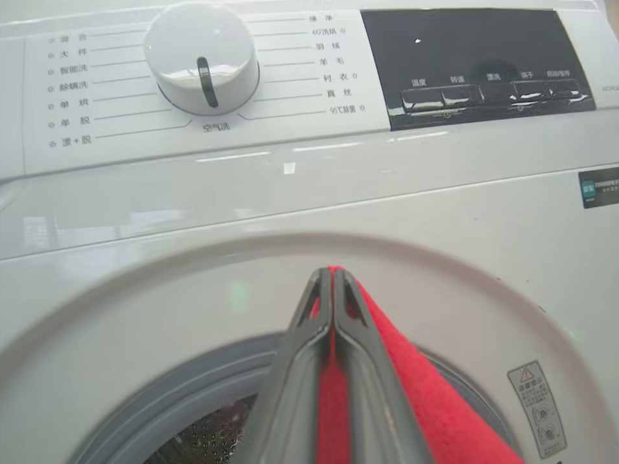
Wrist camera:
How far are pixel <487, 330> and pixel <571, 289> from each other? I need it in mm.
About 67mm

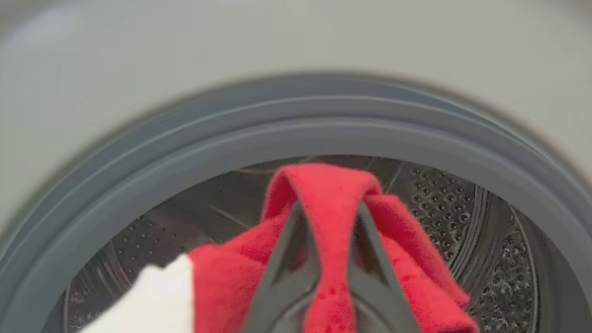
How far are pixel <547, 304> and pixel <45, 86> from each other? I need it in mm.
About 243mm

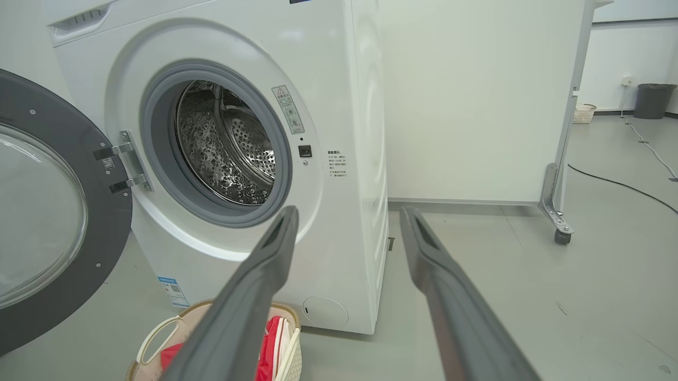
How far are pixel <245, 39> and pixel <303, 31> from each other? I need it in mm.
About 99mm

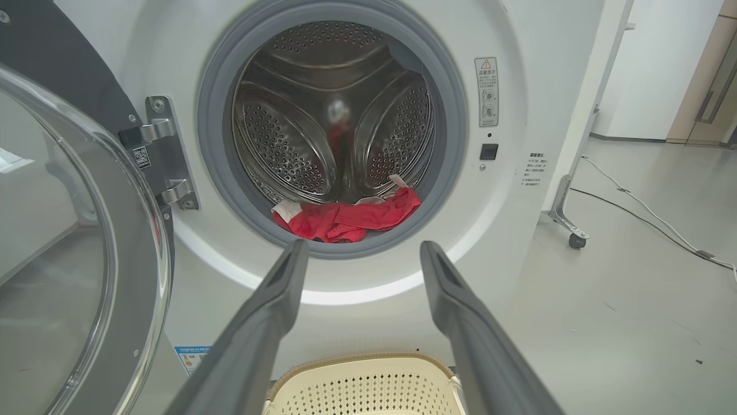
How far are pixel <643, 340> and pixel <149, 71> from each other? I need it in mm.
About 1139mm

